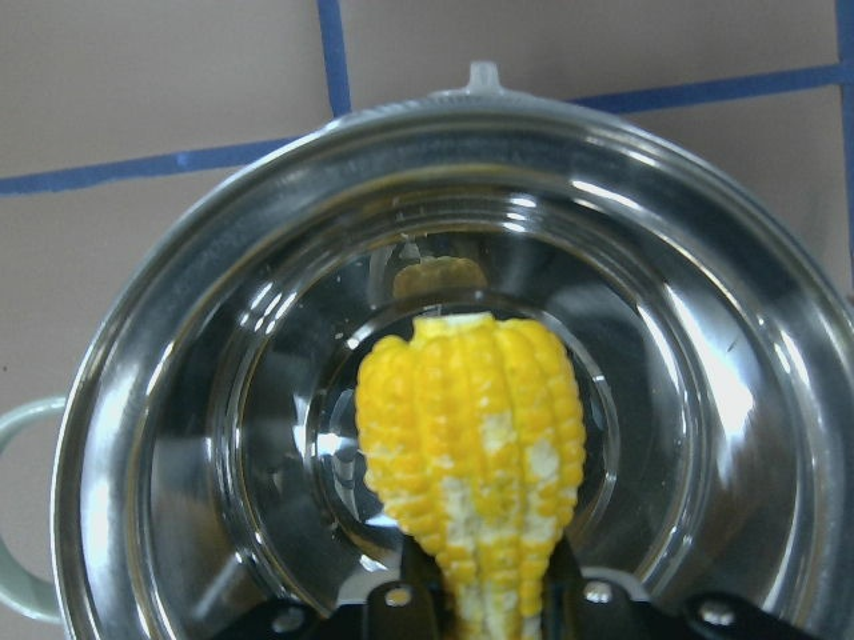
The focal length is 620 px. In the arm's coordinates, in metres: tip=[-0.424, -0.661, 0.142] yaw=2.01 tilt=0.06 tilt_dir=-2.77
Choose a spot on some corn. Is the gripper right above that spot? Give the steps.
Corn: at (470, 407)
Where the gripper would land: (478, 544)
Error right in the image: about -0.004 m
Error up in the image: about 0.039 m
Image right, in the arm's axes = (cos(yaw), sin(yaw)) = (cos(2.01), sin(2.01)) = (-0.425, 0.905)
Image up, in the arm's axes = (-sin(yaw), cos(yaw)) = (-0.905, -0.425)
Move = error right * image right + error up * image up = -0.004 * (-0.425, 0.905) + 0.039 * (-0.905, -0.425) = (-0.034, -0.020) m
New position = tip + move = (-0.424, -0.661) + (-0.034, -0.020) = (-0.458, -0.681) m
Length of the move = sqrt((-0.034)^2 + (-0.020)^2) = 0.039 m
Lined up (within 0.02 m)? 0.039 >= 0.02, so no
